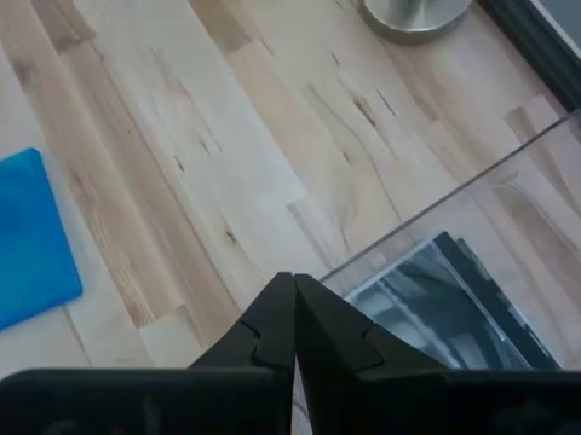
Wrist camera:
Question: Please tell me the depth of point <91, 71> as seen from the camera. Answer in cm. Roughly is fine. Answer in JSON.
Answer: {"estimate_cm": 35}

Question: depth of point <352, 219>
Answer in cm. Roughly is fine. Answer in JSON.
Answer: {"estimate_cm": 33}

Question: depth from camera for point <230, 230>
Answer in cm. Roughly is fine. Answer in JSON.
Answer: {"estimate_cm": 32}

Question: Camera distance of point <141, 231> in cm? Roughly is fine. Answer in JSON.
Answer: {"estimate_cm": 32}

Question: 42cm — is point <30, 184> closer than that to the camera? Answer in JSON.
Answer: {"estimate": true}

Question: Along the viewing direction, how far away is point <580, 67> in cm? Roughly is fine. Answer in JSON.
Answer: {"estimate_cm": 35}

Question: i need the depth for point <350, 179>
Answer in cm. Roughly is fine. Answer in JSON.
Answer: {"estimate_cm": 34}

